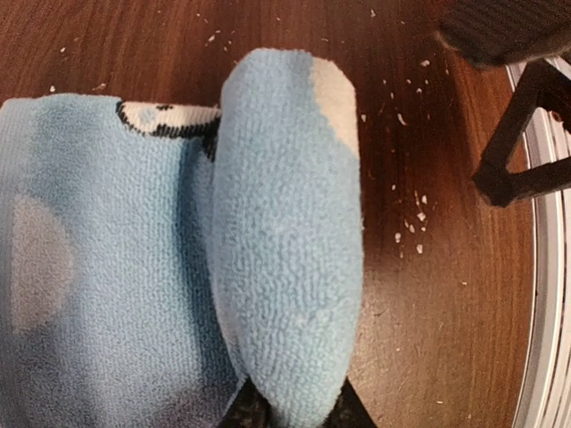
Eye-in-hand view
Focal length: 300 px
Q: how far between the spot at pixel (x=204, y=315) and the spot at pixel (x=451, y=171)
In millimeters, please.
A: around 132 mm
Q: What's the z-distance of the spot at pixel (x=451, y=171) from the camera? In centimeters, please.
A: around 13.9 cm
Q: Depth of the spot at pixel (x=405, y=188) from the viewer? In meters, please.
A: around 0.130 m
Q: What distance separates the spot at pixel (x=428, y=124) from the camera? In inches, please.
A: around 5.4 in
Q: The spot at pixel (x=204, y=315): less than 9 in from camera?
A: yep
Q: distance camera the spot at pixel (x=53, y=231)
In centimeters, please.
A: around 7.9 cm
